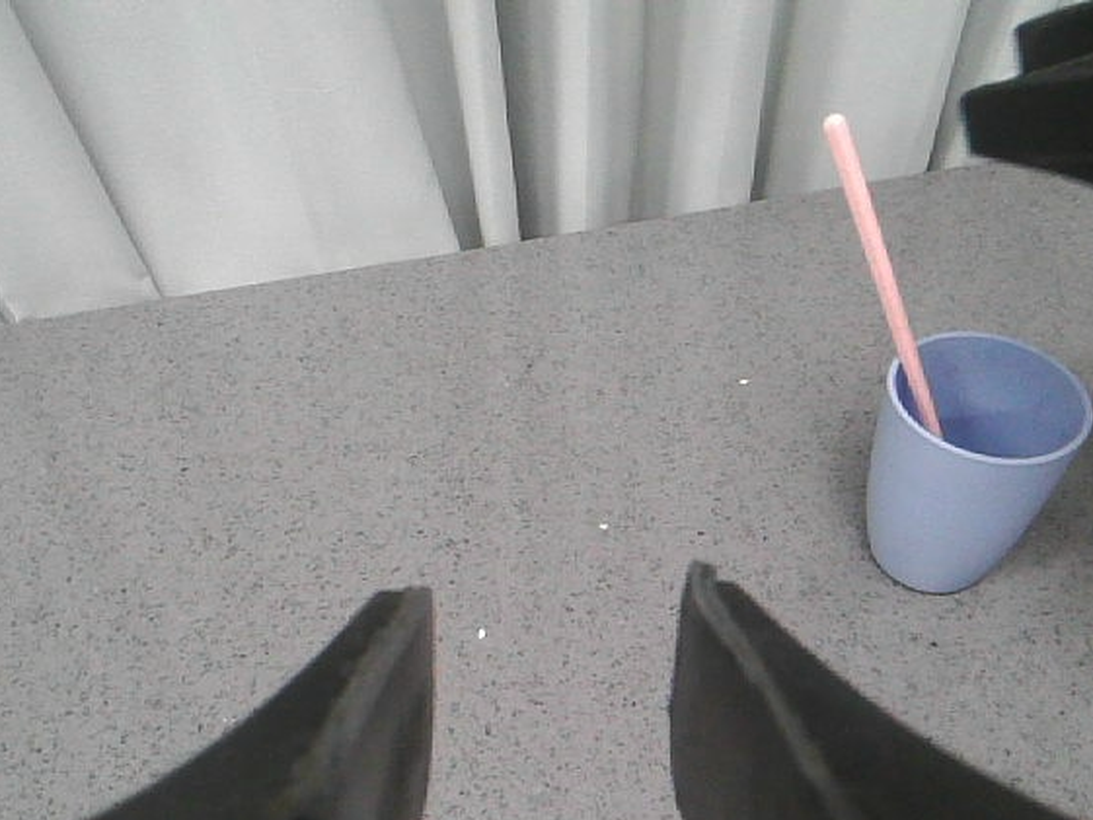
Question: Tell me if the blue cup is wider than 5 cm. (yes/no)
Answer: yes

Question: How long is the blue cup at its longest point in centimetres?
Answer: Looks like 11.7 cm.

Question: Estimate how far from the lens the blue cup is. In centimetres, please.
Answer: The blue cup sits about 38.3 cm away.

